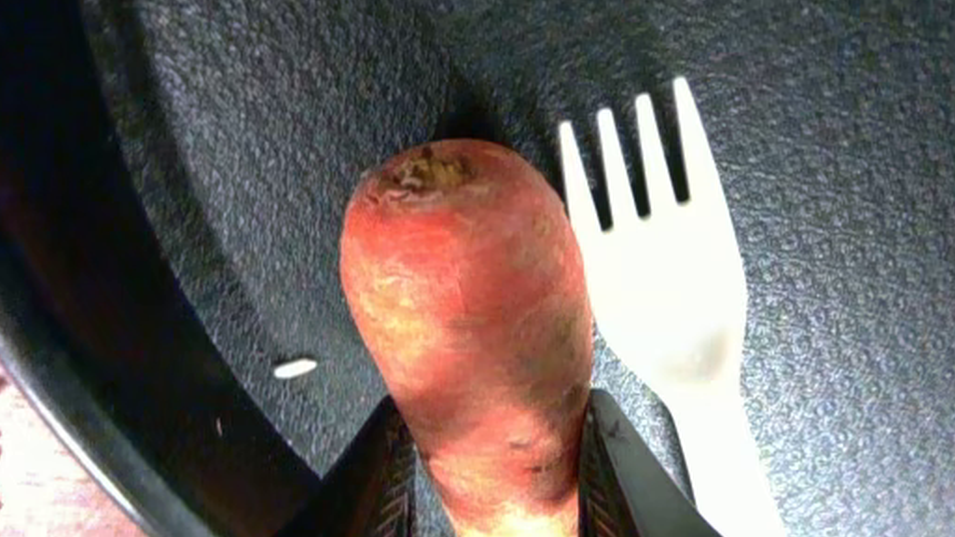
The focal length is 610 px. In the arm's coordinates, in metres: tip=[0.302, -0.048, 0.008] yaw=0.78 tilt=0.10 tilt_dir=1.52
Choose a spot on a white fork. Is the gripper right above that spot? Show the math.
White fork: pixel (664, 276)
Spot straight below the gripper: (497, 424)
Gap right in the image ≈ 0.030 m
Gap up in the image ≈ 0.019 m
Image right, in the arm's axes = (cos(yaw), sin(yaw)) = (cos(0.78), sin(0.78)) = (0.711, 0.703)
Image up, in the arm's axes = (-sin(yaw), cos(yaw)) = (-0.703, 0.711)
Move = gap right · image right + gap up · image up = 0.030 · (0.711, 0.703) + 0.019 · (-0.703, 0.711) = (0.008, 0.035) m
Target = tip + move = (0.302, -0.048) + (0.008, 0.035) = (0.310, -0.013) m
Distance to move = √(0.008² + 0.035²) = 0.036 m
Lined up (within 0.02 m)? 0.036 ≥ 0.02, so no
